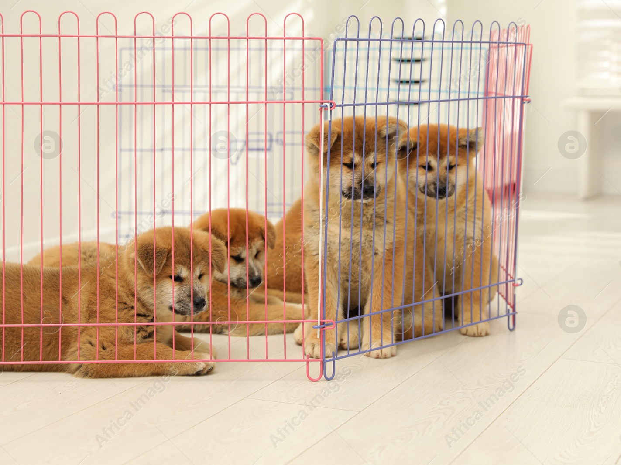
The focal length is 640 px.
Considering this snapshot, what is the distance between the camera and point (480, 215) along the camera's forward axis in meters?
2.77

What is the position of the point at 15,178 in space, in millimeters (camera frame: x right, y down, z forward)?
(-1572, -291, 3436)

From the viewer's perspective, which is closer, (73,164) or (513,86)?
(513,86)

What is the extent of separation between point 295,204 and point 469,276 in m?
0.95

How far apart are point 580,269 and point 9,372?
10.2ft

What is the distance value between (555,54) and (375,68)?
2.27 m

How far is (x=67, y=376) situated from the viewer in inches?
87.8

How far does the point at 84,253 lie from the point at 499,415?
181 centimetres

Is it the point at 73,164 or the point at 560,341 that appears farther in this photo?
the point at 73,164

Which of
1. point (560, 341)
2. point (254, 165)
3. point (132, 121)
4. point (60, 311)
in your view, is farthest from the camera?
point (254, 165)

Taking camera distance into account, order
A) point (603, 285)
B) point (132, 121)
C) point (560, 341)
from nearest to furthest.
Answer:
point (560, 341) → point (603, 285) → point (132, 121)

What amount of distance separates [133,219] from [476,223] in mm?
2620

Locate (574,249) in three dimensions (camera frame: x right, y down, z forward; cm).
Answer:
(179, 11, 437)

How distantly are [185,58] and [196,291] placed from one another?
288cm

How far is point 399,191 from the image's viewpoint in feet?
8.85

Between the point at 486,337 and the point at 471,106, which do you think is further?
the point at 471,106

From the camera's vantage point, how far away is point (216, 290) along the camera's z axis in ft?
9.14

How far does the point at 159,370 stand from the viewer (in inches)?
87.8

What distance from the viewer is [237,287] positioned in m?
2.87

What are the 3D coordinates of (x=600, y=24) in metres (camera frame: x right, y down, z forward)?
(2.99, -2.15, 6.66)

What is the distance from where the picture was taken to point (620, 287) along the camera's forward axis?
11.3ft

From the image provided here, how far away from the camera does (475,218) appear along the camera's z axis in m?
2.74

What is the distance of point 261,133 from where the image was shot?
5.36 meters
